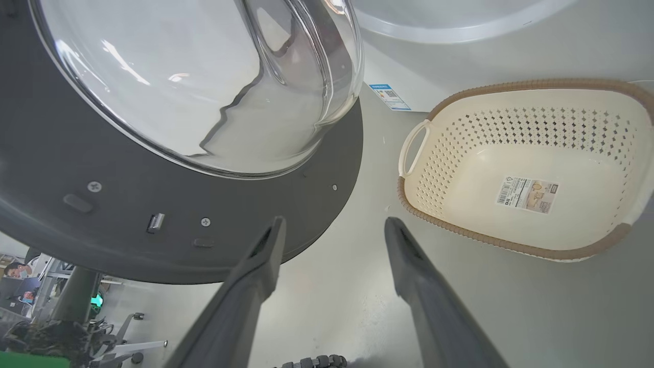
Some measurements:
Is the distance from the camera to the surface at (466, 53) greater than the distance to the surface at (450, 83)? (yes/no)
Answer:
no
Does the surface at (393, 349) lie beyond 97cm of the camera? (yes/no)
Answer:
no
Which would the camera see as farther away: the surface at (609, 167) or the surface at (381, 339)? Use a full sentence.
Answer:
Between the surface at (609, 167) and the surface at (381, 339), the more distant from the lens is the surface at (381, 339).
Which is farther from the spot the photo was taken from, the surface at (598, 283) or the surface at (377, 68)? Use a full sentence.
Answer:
Depth comparison of the surface at (598, 283) and the surface at (377, 68): the farther is the surface at (377, 68).
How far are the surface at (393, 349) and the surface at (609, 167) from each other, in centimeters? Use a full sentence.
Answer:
Between the surface at (393, 349) and the surface at (609, 167), the distance is 46.6cm.
